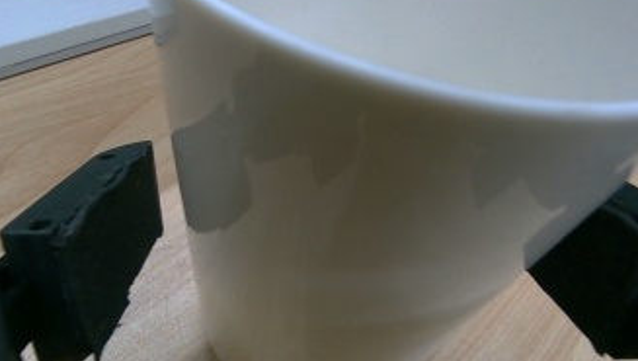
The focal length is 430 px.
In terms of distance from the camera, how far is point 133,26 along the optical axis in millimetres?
204

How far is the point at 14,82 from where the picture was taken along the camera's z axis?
0.174m

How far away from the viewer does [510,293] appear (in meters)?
0.149

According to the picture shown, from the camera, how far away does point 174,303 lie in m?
0.124

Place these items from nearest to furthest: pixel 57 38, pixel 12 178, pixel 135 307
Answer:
1. pixel 135 307
2. pixel 12 178
3. pixel 57 38

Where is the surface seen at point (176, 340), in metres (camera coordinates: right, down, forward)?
(-0.040, 0.045, 0.118)

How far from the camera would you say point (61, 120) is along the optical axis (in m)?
0.165

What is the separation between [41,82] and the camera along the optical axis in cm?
17.7

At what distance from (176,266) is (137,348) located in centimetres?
2.7

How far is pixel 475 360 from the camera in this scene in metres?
0.130

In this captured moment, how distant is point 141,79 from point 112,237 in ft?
0.455

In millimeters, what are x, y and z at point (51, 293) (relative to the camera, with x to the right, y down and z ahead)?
(-41, 17, 63)

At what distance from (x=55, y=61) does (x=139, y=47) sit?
3.9 cm

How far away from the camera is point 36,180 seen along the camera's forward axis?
0.473 feet

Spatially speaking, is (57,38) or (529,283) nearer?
(529,283)

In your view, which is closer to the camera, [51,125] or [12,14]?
[51,125]
